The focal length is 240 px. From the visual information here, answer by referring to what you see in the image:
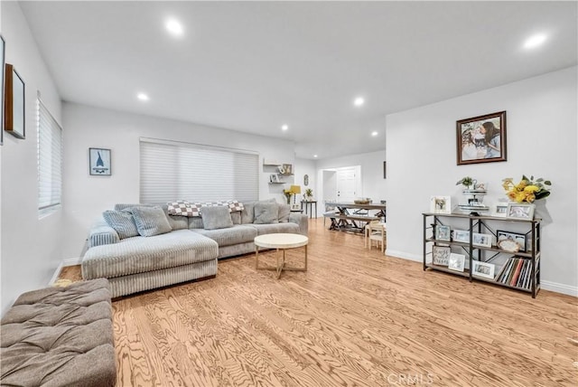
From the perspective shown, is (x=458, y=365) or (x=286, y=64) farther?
(x=286, y=64)

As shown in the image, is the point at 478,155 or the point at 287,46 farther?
the point at 478,155

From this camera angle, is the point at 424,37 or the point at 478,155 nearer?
the point at 424,37

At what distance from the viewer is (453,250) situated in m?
3.32

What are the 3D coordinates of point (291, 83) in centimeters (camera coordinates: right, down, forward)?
(3, -134, 287)

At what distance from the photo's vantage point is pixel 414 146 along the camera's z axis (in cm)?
369

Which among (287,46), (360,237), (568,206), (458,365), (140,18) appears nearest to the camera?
(458,365)

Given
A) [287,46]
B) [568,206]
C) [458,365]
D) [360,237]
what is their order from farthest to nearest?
[360,237], [568,206], [287,46], [458,365]

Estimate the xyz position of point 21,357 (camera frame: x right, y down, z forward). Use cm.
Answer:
(-110, 68, 97)

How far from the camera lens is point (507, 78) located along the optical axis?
271cm

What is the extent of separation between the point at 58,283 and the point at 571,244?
5190 millimetres

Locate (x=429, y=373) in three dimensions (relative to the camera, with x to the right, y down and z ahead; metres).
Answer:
(0.85, 1.09, 1.42)

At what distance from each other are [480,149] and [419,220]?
4.05 feet

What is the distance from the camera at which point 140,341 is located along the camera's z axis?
173 cm

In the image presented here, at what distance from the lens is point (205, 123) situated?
180 inches

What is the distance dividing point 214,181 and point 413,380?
4.42 metres

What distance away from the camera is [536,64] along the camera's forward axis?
2.43m

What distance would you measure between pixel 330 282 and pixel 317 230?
399 cm

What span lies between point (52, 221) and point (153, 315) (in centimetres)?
181

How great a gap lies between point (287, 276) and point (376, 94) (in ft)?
8.86

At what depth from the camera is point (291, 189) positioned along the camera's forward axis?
19.8 feet

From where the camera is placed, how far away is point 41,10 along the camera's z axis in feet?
5.58

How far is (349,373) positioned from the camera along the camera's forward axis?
1419 mm
